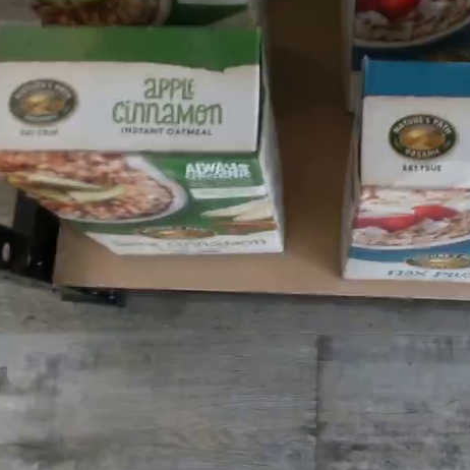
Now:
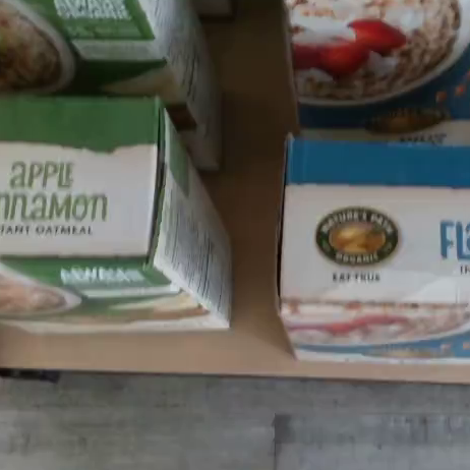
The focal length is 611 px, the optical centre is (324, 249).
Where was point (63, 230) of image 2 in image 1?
[189, 132]
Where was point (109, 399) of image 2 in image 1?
[169, 322]
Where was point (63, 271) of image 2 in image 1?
[189, 165]
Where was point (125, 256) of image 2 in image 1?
[238, 153]
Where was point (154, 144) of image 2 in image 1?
[257, 65]
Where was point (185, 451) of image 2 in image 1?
[238, 367]
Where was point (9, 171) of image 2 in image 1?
[143, 85]
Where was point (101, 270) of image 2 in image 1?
[218, 164]
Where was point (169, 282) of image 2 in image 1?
[262, 183]
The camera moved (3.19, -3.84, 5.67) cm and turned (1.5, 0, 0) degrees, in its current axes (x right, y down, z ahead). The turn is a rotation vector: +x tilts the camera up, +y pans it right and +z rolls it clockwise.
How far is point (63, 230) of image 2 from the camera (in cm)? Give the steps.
Same point in image 1: (189, 132)
Lens distortion: small
Without the rotation = (189, 132) rotated by (-1.5, 0, 0) degrees = (190, 149)
Parallax in x = 190 - 63 = 127 px
Pixels from centre = 190 - 324 = -134 px
Depth = (focal length · move right - pixels from centre · move ahead) / parallax = (611 · 3.19 - (-134) · 5.67) / 127 = (1949.09 - (-759.78)) / 127 = 2708.87 / 127 = 21.3 cm
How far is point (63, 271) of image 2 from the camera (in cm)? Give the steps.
Same point in image 1: (189, 165)
Lens distortion: small
Without the rotation = (189, 165) rotated by (-1.5, 0, 0) degrees = (189, 181)
Parallax in x = 189 - 63 = 126 px
Pixels from centre = 189 - 324 = -135 px
Depth = (focal length · move right - pixels from centre · move ahead) / parallax = (611 · 3.19 - (-135) · 5.67) / 126 = (1949.09 - (-765.45)) / 126 = 2714.54 / 126 = 21.5 cm
